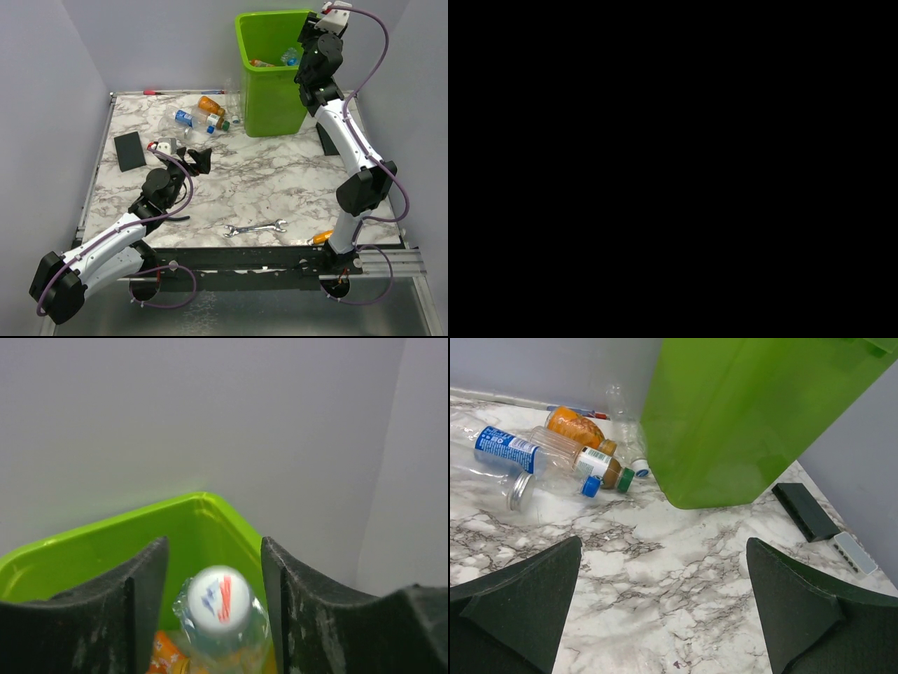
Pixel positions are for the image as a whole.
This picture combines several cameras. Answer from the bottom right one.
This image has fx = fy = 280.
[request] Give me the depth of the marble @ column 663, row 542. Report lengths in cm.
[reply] Approx. 45 cm.
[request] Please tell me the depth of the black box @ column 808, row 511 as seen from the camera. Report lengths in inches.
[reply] Approx. 25 in.
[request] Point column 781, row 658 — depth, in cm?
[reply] Approx. 10 cm.
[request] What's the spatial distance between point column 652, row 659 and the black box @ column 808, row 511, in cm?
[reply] Approx. 49 cm.
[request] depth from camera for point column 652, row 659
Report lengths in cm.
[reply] Approx. 33 cm.
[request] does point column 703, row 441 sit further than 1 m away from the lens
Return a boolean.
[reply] False
